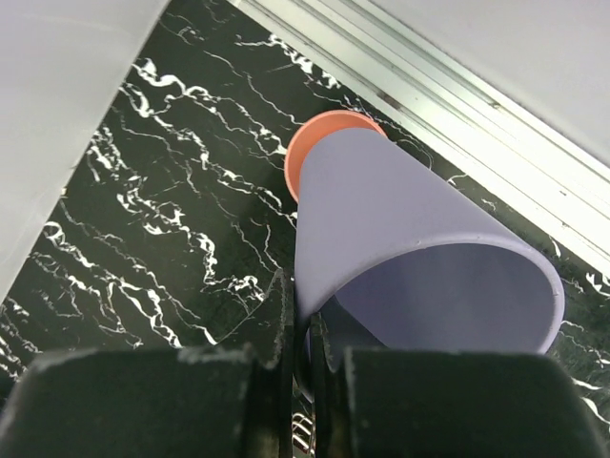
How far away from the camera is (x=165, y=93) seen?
0.45 m

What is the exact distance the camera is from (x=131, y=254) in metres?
0.49

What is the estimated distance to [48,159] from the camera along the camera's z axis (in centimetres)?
44.8

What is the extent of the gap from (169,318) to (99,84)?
0.987ft

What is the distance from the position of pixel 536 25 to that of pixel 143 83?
442 millimetres

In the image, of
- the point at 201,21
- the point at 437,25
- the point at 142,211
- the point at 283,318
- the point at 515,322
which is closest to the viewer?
the point at 283,318

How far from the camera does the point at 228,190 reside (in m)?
0.45

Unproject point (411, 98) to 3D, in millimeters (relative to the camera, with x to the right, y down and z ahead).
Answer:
(111, -145, 403)

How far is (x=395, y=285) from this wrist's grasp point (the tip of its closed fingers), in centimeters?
4.3

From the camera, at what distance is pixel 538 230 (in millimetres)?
393

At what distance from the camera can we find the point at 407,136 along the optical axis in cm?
40.6

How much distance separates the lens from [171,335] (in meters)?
0.49

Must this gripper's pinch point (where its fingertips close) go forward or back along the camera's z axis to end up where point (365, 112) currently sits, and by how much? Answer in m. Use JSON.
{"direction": "forward", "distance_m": 0.263}

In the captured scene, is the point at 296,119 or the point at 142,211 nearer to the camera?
the point at 296,119

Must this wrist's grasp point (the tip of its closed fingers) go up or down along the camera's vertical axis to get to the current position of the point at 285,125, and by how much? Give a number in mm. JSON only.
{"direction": "up", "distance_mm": 143}

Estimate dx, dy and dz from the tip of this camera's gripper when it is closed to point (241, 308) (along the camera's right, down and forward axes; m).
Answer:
(-0.083, 0.075, 0.319)

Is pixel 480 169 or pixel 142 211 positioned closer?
pixel 480 169

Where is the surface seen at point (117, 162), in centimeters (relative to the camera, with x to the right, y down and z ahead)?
(-24.6, -9.1, 47.7)

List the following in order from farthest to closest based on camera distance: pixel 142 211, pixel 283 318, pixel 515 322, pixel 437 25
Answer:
pixel 142 211 → pixel 437 25 → pixel 515 322 → pixel 283 318

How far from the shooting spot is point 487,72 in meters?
0.39

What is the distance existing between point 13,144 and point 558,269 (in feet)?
1.97

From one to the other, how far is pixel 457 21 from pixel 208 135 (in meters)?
0.30

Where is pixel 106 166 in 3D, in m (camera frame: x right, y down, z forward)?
(-0.263, -0.086, 0.481)

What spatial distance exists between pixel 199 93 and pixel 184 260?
0.20m

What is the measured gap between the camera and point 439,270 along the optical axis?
158 millimetres

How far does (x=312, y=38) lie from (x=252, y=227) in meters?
0.23

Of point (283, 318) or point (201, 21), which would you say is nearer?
point (283, 318)
